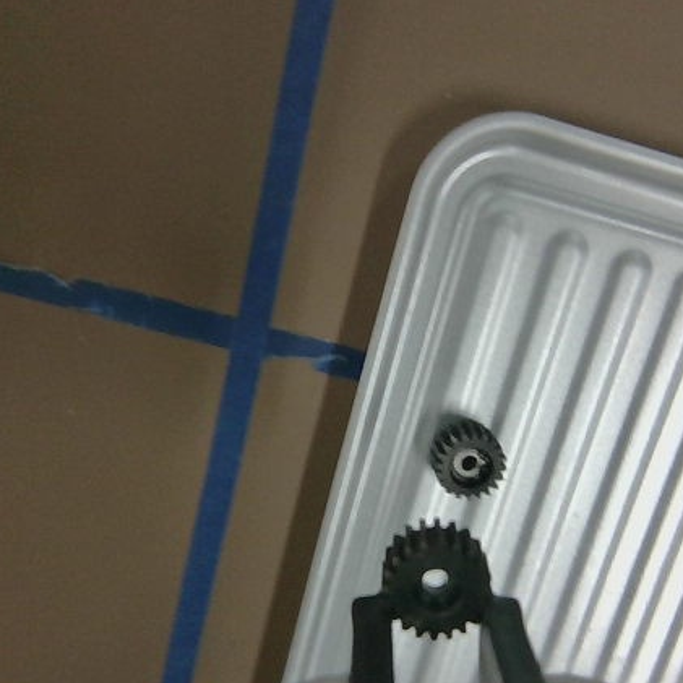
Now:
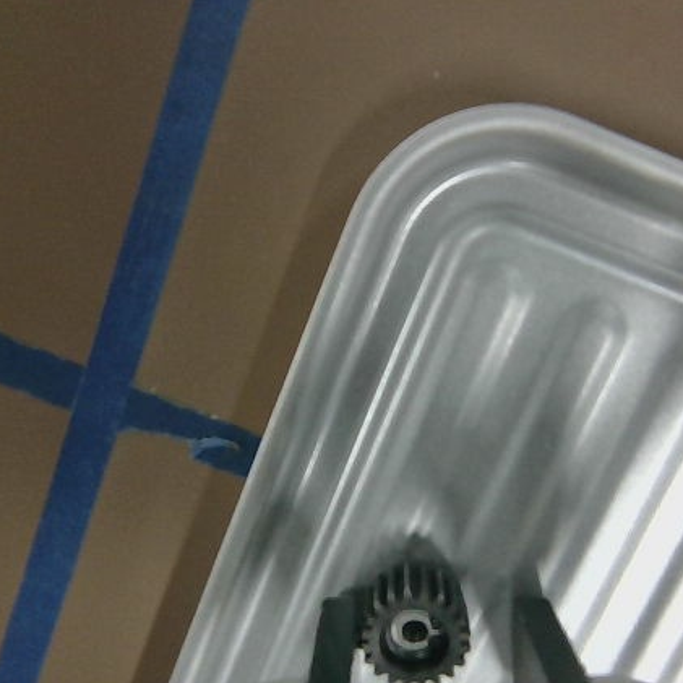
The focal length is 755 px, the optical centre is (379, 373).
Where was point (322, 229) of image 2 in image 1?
[385, 207]
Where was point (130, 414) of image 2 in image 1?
[270, 346]
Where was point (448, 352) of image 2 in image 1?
[476, 277]
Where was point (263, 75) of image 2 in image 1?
[338, 110]
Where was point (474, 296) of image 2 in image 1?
[489, 238]
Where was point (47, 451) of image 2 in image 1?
[215, 379]
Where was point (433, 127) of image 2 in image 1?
[456, 134]
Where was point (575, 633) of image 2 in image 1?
[577, 452]
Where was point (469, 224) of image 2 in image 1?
[481, 190]
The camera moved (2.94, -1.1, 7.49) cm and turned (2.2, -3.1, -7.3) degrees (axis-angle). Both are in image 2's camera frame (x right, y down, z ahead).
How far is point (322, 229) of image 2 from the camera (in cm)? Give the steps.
In image 1: (385, 207)
Lens distortion: small
Corrected for the turn = (385, 207) rotated by (-2.2, 3.1, 7.3) degrees = (445, 241)
Disparity in x = 445 − 322 = 123 px
Pixels from centre = 445 − 379 = 66 px
Depth = (focal length × move right − pixels from centre × move ahead) / disparity = (755 × 2.94 − 66 × 7.49) / 123 = (2219.7 − 494.34) / 123 = 1725.36 / 123 = 14.0 cm
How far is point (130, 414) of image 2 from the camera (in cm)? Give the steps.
In image 1: (270, 346)
Lens distortion: small
Corrected for the turn = (270, 346) rotated by (-2.2, 3.1, 7.3) degrees = (314, 364)
Disparity in x = 314 − 130 = 184 px
Pixels from centre = 314 − 379 = -65 px
Depth = (focal length × move right − pixels from centre × move ahead) / disparity = (755 × 2.94 − (-65) × 7.49) / 184 = (2219.7 − (-486.85)) / 184 = 2706.55 / 184 = 14.7 cm
